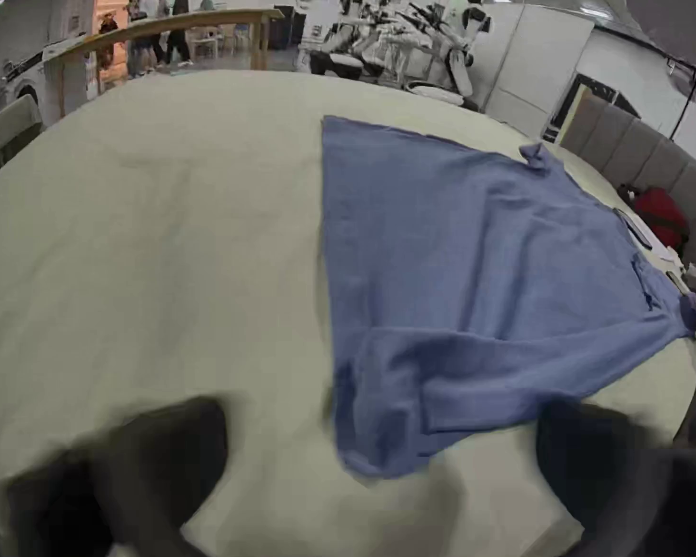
the spot at pixel <571, 120> z distance from camera: 34 inches
the spot at pixel <246, 76> depth from viewpoint: 25 inches
the spot at pixel <218, 161> depth value: 10 inches
camera-to-spot at pixel <474, 180> distance: 12 inches
sensor-to-spot at pixel <343, 401> distance: 5 inches
distance camera to the spot at pixel <574, 255>: 10 inches
the spot at pixel <571, 120> to the spot at pixel <574, 255> straight line: 50 inches
